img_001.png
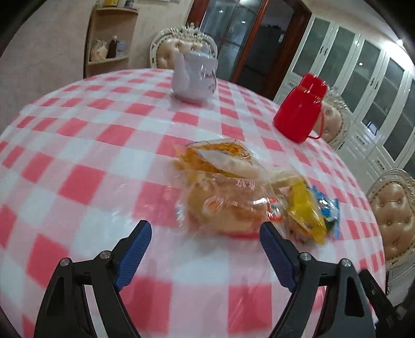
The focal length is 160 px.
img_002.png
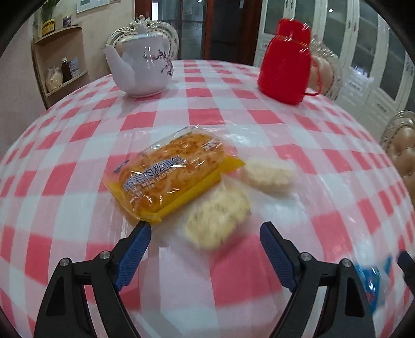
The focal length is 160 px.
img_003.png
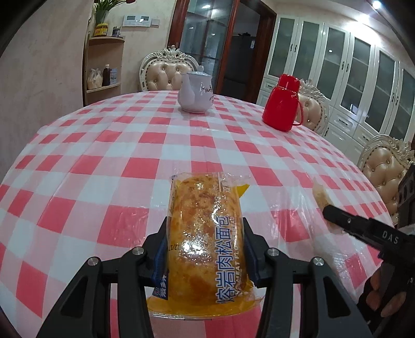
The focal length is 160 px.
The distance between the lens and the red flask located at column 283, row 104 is 490mm.
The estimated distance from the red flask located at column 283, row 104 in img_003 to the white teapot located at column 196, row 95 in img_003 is 318mm.
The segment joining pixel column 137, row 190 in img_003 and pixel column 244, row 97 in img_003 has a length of 2399mm.
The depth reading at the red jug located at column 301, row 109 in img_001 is 372mm.
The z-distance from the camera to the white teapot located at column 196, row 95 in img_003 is 440mm.
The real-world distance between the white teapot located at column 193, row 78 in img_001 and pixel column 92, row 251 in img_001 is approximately 385mm.
